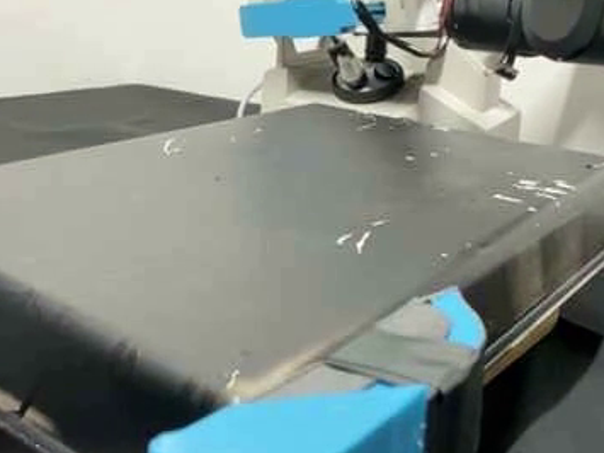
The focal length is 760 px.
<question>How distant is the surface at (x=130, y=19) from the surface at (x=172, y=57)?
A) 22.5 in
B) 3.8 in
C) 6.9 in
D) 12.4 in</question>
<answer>B) 3.8 in</answer>
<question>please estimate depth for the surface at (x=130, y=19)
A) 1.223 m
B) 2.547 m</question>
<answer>A) 1.223 m</answer>
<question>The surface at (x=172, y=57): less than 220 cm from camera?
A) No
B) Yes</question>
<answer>B) Yes</answer>
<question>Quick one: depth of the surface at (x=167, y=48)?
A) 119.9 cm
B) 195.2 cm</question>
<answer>A) 119.9 cm</answer>
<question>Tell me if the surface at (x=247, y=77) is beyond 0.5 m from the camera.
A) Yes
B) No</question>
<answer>A) Yes</answer>
